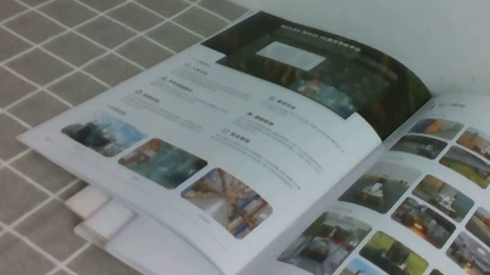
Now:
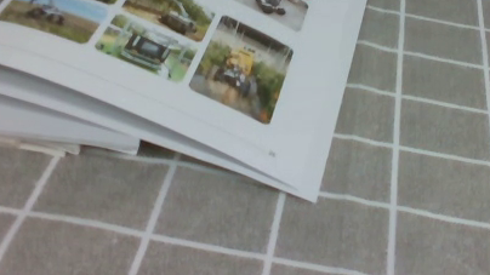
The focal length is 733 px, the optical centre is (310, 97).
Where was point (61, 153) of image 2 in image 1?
out of view
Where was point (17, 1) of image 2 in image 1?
[347, 271]
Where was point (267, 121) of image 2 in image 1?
out of view
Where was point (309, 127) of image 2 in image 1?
out of view
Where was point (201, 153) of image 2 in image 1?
out of view
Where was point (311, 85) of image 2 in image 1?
out of view
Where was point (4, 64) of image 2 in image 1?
out of view
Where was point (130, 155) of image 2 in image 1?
out of view
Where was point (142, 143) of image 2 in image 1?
out of view
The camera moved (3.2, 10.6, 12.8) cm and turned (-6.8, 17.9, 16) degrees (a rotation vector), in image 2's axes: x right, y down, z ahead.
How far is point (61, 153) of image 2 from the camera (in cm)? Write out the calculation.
Match in image 1: out of view, so can't triangulate
Estimated depth ≈ 31.1 cm
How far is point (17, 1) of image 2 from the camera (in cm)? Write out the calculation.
Match in image 1: (347, 271)
Lens distortion: small
With the camera's turn undone = (347, 271) rotated by (6.8, -17.9, -16) degrees = (153, 200)
Parallax in y = 200 − 1 = 199 px
Pixels from centre = 200 − 97 = 103 px
Depth = (focal length × move down − pixels from centre × move ahead) ÷ parallax = (733 × 10.6 − 103 × 12.8) ÷ 199 = (7769.8 − 1318.4) ÷ 199 = 6451.4 ÷ 199 = 32.4 cm
